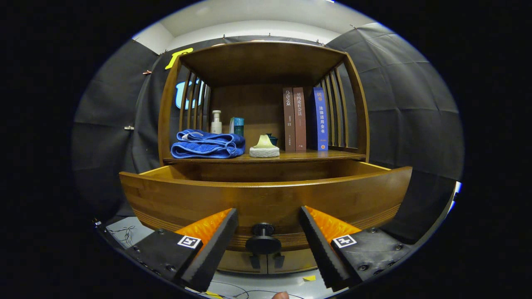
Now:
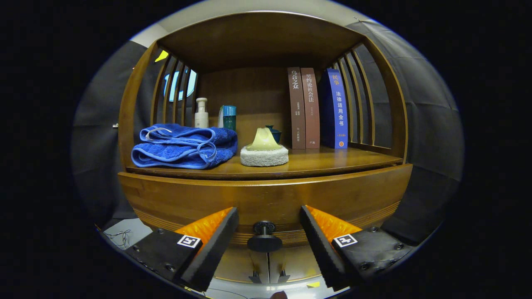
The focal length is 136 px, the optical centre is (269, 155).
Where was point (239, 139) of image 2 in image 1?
[246, 142]
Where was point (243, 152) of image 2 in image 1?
[251, 149]
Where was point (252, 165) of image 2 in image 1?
[257, 156]
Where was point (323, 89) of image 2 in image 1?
[310, 105]
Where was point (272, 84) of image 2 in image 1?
[271, 100]
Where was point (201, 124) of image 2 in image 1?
[217, 131]
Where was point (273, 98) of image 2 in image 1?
[271, 111]
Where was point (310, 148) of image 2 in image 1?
[299, 150]
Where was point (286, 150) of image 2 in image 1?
[277, 148]
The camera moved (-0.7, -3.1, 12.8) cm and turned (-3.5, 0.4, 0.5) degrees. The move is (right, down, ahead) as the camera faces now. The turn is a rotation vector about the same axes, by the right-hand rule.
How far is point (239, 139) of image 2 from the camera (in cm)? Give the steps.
In image 1: (246, 142)
Lens distortion: small
With the camera's turn undone = (246, 142) rotated by (3.5, -0.4, -0.5) degrees = (245, 134)
Disparity in x = 245 - 239 = 6 px, too small to triangulate
Depth ~ 50.7 cm
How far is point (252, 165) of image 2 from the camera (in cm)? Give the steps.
In image 1: (257, 156)
Lens distortion: small
With the camera's turn undone = (257, 156) rotated by (3.5, -0.4, -0.5) degrees = (256, 148)
Disparity in y = 148 - 165 = -17 px
Pixels from centre = 148 - 155 = -7 px
Depth = (focal length * move down - pixels from centre * move ahead) / disparity = (136 * (-3.1) - (-7) * 12.8) / (-17) = (-421.6 - (-89.6)) / (-17) = -332 / (-17) = 19.5 cm
